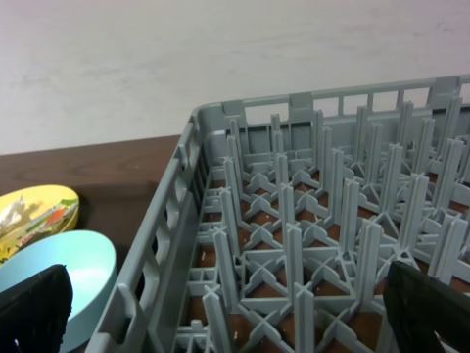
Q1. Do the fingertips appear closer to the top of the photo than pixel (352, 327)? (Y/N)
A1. Y.

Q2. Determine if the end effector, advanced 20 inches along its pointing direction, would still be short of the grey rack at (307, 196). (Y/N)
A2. N.

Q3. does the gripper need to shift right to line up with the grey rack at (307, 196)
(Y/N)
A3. Y.

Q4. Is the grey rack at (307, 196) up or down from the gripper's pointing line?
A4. Down.

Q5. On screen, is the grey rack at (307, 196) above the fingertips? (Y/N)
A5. Y.

